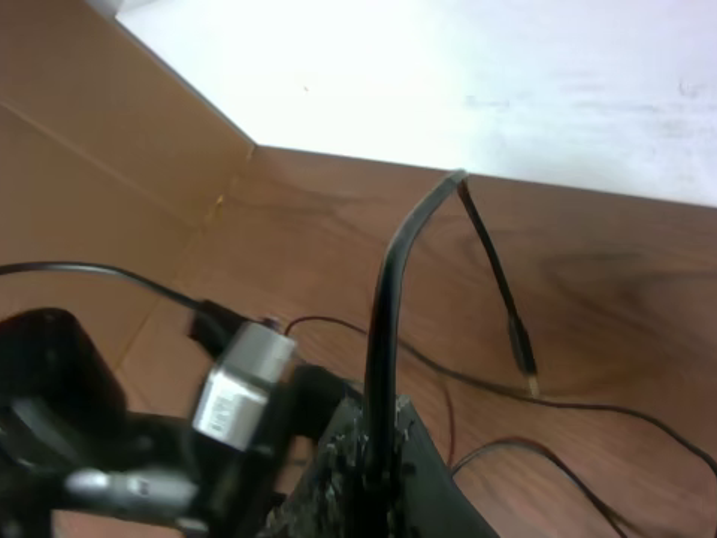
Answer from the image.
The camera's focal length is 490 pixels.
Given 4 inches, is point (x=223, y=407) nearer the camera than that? No
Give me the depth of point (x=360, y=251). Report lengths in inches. 28.6
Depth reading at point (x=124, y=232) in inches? 36.5
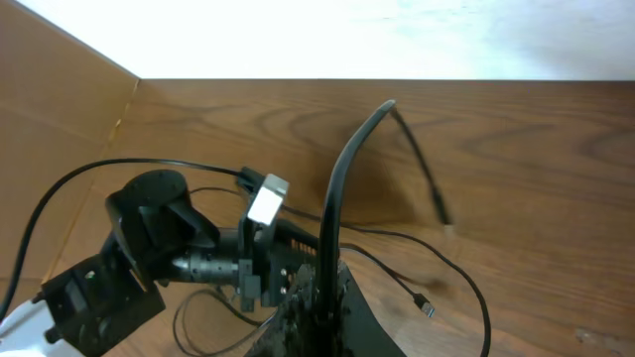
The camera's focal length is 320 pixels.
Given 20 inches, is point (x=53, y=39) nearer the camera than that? No
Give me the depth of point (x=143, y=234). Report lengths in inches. 11.3
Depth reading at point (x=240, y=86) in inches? 28.6
